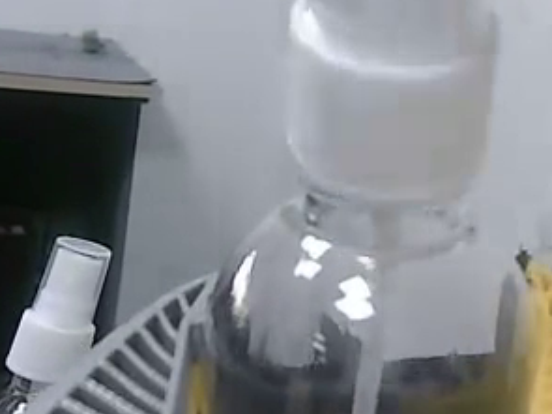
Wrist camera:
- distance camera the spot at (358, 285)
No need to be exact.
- 0.11 m
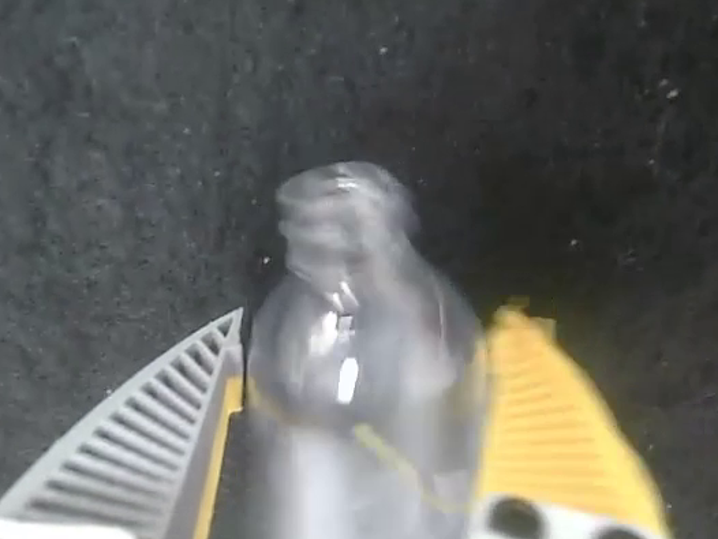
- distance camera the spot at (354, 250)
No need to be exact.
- 0.11 m
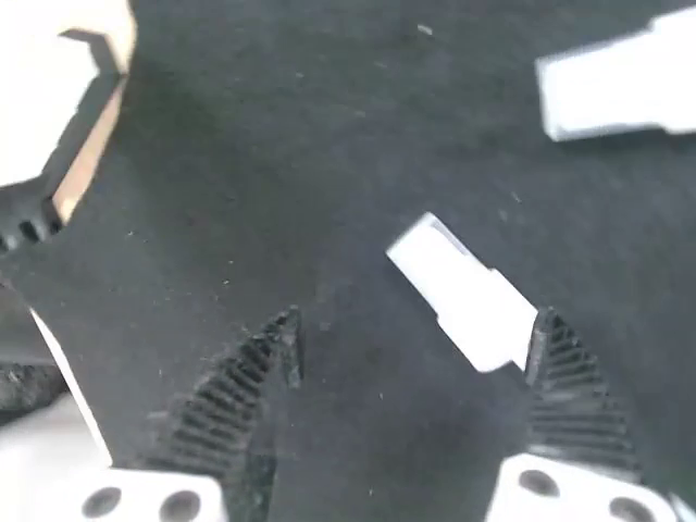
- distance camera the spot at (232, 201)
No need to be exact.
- 0.16 m
